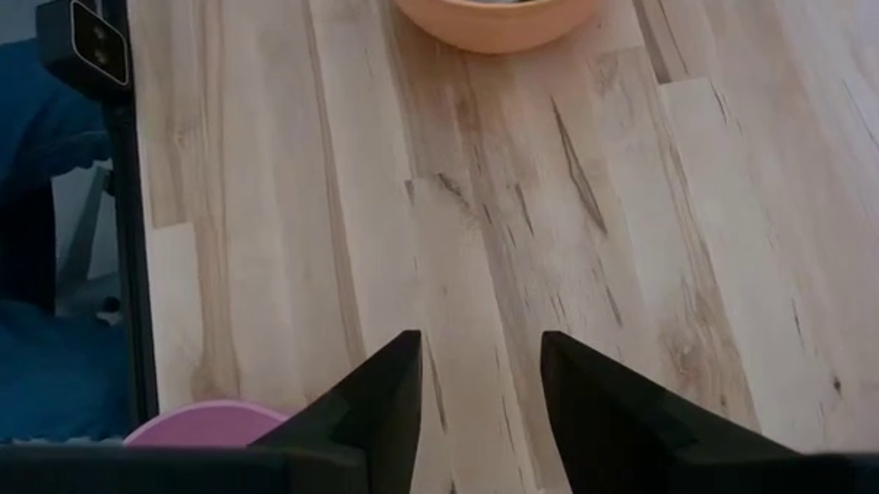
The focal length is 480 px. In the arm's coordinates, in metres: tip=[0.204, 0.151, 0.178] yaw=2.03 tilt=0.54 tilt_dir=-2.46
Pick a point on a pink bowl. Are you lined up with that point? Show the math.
Pink bowl: pixel (224, 423)
Where the gripper would land: (493, 345)
Error right in the picture ~ -0.134 m
Error up in the picture ~ -0.040 m
Picture right, in the arm's axes = (cos(yaw), sin(yaw)) = (cos(2.03), sin(2.03)) = (-0.443, 0.896)
Picture up, in the arm's axes = (-sin(yaw), cos(yaw)) = (-0.896, -0.443)
Move = error right * picture right + error up * picture up = -0.134 * (-0.443, 0.896) + (-0.040) * (-0.896, -0.443) = (0.095, -0.102) m
New position = tip + move = (0.204, 0.151) + (0.095, -0.102) = (0.299, 0.049) m
Distance to move = sqrt(0.095**2 + (-0.102)**2) = 0.139 m
Lined up (within 0.02 m)? 0.139 >= 0.02, so no
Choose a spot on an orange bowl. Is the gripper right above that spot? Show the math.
Orange bowl: pixel (487, 28)
Where the gripper would land: (493, 345)
Error right in the picture ~ 0.001 m
Error up in the picture ~ 0.171 m
Picture right, in the arm's axes = (cos(yaw), sin(yaw)) = (cos(2.03), sin(2.03)) = (-0.443, 0.896)
Picture up, in the arm's axes = (-sin(yaw), cos(yaw)) = (-0.896, -0.443)
Move = error right * picture right + error up * picture up = 0.001 * (-0.443, 0.896) + 0.171 * (-0.896, -0.443) = (-0.154, -0.075) m
New position = tip + move = (0.204, 0.151) + (-0.154, -0.075) = (0.050, 0.076) m
Distance to move = sqrt((-0.154)**2 + (-0.075)**2) = 0.171 m
Lined up (within 0.02 m)? 0.171 >= 0.02, so no
